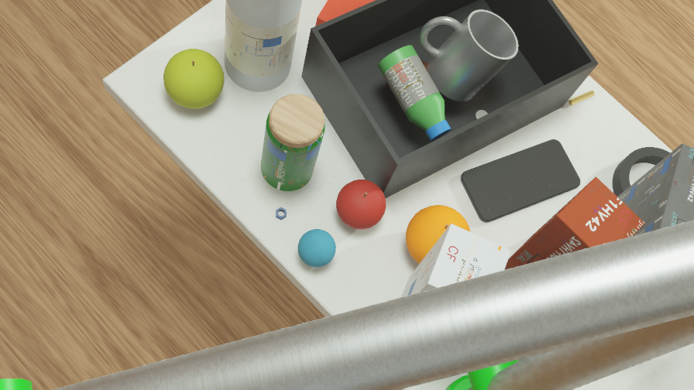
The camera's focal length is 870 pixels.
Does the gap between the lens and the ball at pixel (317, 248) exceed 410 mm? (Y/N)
Y
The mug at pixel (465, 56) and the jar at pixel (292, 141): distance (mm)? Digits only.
254
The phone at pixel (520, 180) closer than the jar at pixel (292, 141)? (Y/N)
N
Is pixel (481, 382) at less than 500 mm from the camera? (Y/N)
N
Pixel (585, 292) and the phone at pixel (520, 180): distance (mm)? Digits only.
751
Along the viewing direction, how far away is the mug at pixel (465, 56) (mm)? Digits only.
1059
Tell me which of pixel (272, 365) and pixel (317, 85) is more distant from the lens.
pixel (317, 85)
